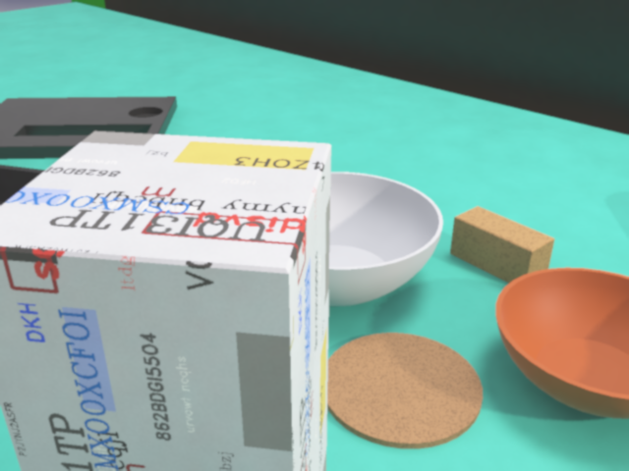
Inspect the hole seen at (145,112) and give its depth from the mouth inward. Approximately 0.8 centimetres
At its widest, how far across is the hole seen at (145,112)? Approximately 3.9 centimetres
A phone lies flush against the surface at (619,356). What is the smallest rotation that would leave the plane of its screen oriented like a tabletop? Approximately 1 deg
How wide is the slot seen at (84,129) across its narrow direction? Approximately 3.3 centimetres
